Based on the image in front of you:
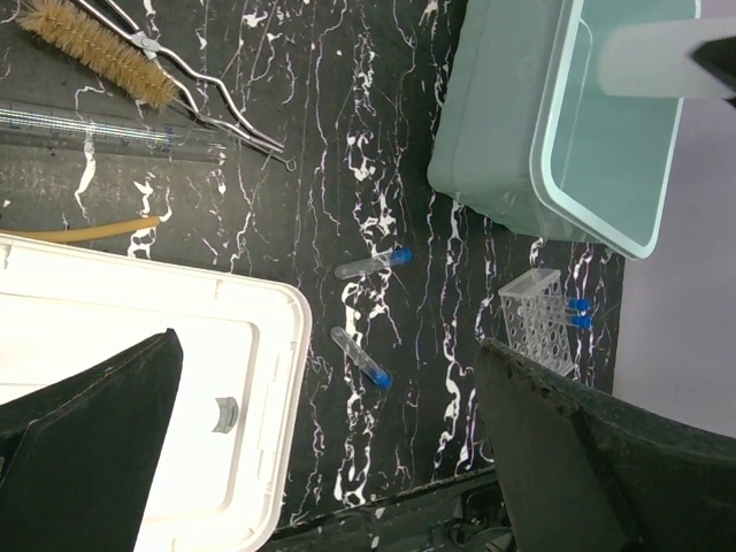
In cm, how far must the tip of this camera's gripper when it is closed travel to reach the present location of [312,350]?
28.7

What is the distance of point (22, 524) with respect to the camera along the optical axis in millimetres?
69

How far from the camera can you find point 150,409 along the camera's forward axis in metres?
0.12

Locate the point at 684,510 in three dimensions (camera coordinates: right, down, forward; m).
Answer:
(0.039, 0.029, 0.063)

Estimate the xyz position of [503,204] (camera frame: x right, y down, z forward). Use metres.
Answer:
(0.123, -0.066, 0.466)

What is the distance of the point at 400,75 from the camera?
0.47 m

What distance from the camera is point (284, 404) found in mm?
405

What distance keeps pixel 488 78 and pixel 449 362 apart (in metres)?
0.29

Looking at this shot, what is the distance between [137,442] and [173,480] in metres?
0.28

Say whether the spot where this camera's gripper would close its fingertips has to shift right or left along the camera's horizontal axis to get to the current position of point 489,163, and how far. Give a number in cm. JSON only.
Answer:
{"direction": "right", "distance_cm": 11.3}

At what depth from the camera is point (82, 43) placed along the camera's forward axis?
0.932ft

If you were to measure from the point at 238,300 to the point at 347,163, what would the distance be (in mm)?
157

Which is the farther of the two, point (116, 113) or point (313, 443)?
point (313, 443)

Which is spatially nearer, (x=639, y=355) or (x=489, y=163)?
(x=489, y=163)

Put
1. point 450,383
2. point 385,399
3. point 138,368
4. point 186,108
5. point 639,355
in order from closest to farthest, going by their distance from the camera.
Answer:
point 138,368, point 186,108, point 385,399, point 450,383, point 639,355

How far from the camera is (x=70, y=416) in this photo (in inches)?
3.25

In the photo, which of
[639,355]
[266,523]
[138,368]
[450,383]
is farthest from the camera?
[639,355]

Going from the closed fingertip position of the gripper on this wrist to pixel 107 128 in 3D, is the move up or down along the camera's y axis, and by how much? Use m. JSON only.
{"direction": "up", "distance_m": 0.113}

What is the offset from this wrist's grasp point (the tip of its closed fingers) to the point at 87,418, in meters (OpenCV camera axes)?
(-0.039, 0.007, -0.060)

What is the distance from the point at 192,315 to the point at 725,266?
0.72 metres

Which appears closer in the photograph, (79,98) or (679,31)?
(79,98)

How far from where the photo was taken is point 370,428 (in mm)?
480

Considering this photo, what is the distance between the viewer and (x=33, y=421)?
7.5 cm

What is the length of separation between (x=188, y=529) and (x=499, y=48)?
0.47 m

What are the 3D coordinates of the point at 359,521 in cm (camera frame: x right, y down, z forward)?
(-0.9, 23.9, 48.0)

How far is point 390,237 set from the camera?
0.48 metres

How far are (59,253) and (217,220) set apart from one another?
11.1 centimetres
